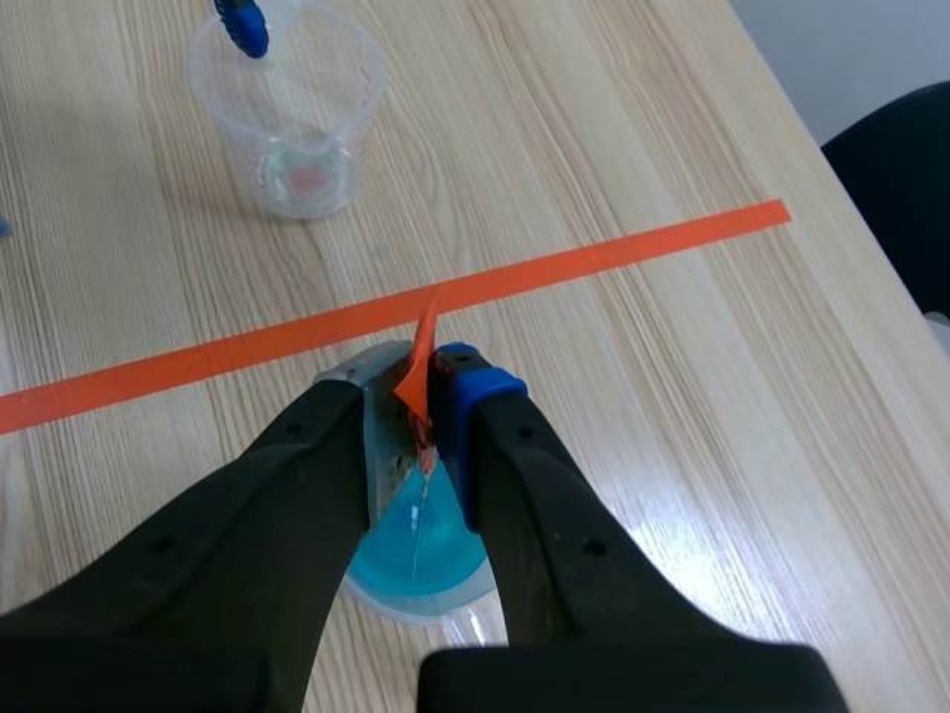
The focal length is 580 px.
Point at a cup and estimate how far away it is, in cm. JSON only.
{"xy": [291, 112], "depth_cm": 37.8}
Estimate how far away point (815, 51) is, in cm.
86.3
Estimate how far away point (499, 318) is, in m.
0.363
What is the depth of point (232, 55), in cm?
30.6
